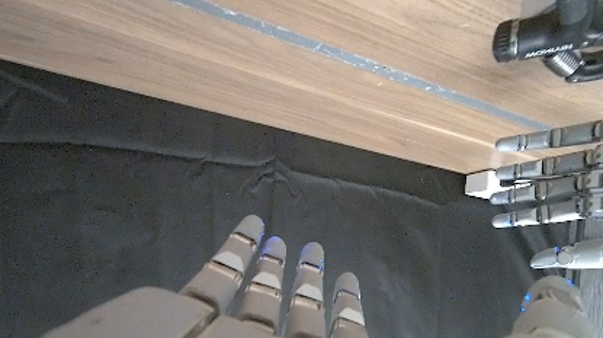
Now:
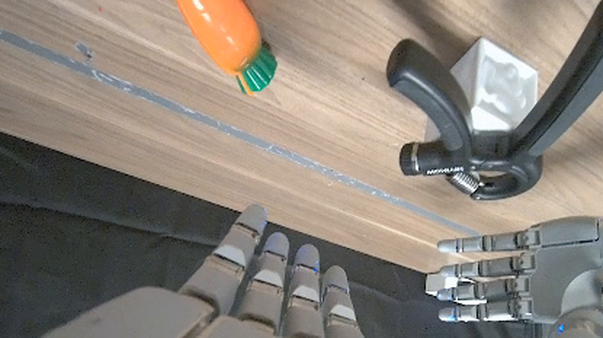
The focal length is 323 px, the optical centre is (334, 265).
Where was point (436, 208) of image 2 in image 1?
[496, 98]
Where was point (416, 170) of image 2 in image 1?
[513, 54]
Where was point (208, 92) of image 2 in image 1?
out of view
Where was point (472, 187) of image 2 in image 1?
[571, 68]
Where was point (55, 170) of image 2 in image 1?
[86, 101]
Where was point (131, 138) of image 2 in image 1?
[163, 54]
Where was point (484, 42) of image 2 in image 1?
out of view
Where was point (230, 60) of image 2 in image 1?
out of view
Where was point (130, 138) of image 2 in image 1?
[161, 55]
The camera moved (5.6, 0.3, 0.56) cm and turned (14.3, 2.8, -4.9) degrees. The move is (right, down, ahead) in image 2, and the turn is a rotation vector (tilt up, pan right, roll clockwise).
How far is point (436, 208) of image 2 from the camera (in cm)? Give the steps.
In image 1: (496, 98)
Lens distortion: small, but non-square pixels can throw off triangulation
Depth by eye ≈ 46.1 cm
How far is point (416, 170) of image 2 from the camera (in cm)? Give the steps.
In image 1: (513, 54)
Lens distortion: small, but non-square pixels can throw off triangulation
Depth by eye ≈ 24.0 cm
